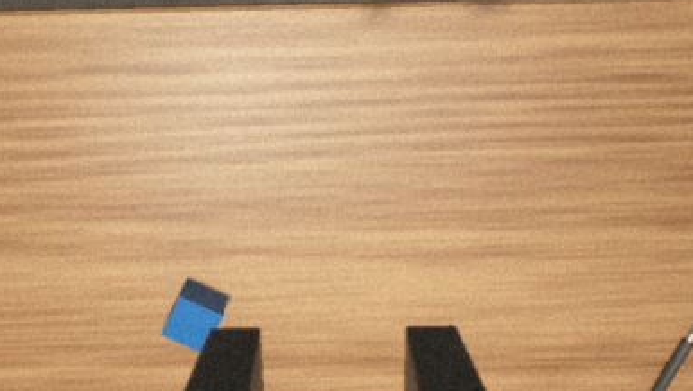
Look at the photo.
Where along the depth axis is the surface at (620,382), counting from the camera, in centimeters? Close to 40.7 centimeters.
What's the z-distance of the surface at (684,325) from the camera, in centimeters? The surface at (684,325) sits about 39.9 centimeters away.
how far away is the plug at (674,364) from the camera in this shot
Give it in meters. Around 0.399 meters.
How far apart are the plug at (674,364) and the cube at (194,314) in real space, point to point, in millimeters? Close to 249 millimeters.
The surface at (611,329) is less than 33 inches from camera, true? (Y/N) Y
